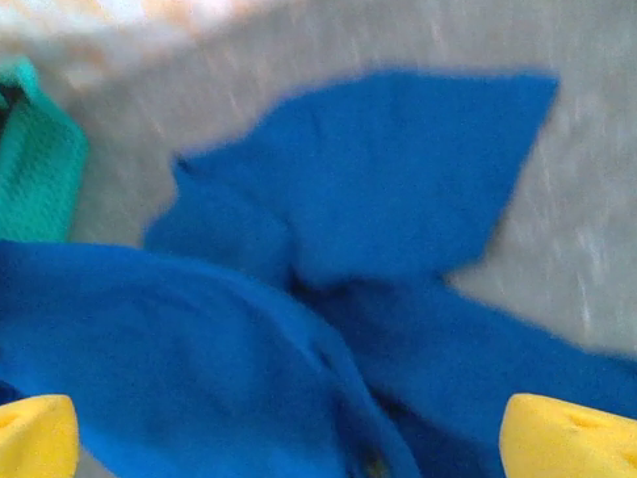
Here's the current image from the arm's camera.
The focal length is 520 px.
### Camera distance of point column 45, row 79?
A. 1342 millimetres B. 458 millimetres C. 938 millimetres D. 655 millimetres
D.

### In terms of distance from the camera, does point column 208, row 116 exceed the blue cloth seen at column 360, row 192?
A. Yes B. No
A.

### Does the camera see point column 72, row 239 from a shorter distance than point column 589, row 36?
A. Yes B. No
B.

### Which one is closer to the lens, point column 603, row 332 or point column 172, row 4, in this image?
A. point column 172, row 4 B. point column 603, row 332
B.

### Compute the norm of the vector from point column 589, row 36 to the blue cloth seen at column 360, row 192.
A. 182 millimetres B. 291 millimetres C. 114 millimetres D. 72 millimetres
A.

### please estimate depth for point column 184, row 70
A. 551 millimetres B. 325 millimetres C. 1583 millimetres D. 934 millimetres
A.

